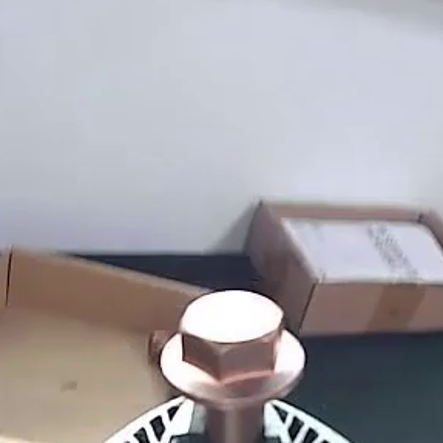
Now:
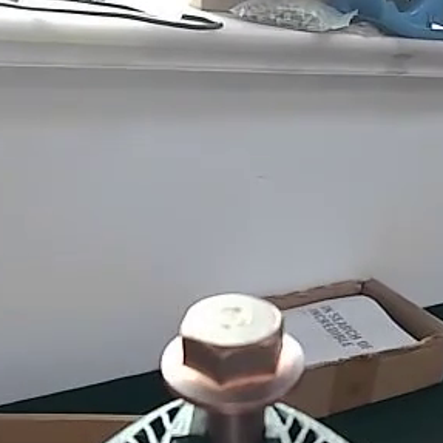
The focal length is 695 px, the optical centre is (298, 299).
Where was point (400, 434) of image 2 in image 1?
[430, 366]
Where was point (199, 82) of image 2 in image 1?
out of view
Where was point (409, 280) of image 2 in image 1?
out of view
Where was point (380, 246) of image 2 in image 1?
out of view
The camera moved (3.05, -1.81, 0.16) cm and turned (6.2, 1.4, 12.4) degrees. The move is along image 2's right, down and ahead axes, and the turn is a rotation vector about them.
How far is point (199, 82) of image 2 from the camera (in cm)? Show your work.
Same point in image 1: out of view, so can't triangulate
Depth by eye ≈ 61.2 cm
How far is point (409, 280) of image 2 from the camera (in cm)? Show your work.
Same point in image 1: out of view, so can't triangulate
Depth by eye ≈ 84.9 cm
